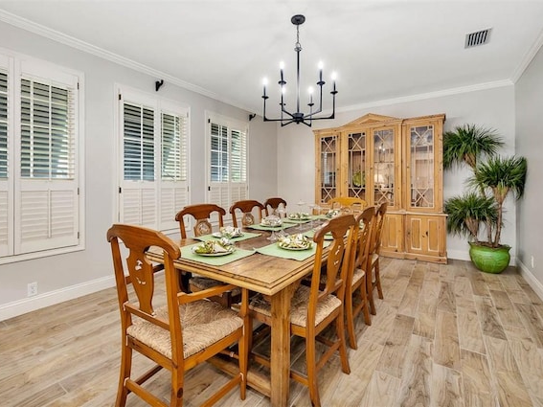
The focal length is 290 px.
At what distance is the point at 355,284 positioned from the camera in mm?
2270

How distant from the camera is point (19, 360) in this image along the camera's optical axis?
75.2 inches

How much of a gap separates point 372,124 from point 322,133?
87 cm

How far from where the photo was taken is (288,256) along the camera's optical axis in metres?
1.78

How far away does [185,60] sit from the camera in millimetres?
3411

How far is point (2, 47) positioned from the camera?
8.01ft

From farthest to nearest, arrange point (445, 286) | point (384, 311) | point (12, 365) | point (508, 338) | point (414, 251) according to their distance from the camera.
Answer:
point (414, 251) → point (445, 286) → point (384, 311) → point (508, 338) → point (12, 365)

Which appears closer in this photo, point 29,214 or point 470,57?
point 29,214

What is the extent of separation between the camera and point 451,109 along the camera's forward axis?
4.59 meters

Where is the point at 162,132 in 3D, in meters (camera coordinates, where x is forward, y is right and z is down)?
(3.80, -1.48, -0.96)

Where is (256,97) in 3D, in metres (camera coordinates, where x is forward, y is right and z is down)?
(4.75, -0.26, -1.77)

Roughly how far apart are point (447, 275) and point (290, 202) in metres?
3.22

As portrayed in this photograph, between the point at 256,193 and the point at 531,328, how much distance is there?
424cm

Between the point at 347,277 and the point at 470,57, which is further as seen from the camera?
the point at 470,57

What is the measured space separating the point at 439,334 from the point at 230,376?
168cm

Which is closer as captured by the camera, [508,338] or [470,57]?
[508,338]

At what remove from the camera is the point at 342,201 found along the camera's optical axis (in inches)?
156

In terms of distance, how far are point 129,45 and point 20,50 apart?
3.15ft

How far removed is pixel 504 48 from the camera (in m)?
3.24

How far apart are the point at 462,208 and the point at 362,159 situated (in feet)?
5.24

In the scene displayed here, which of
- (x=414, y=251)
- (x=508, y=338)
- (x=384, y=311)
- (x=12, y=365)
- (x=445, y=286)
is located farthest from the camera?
(x=414, y=251)

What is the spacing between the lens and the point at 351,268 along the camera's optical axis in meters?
2.01

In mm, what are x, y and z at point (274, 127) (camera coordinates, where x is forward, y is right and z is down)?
(6213, 53, -1642)
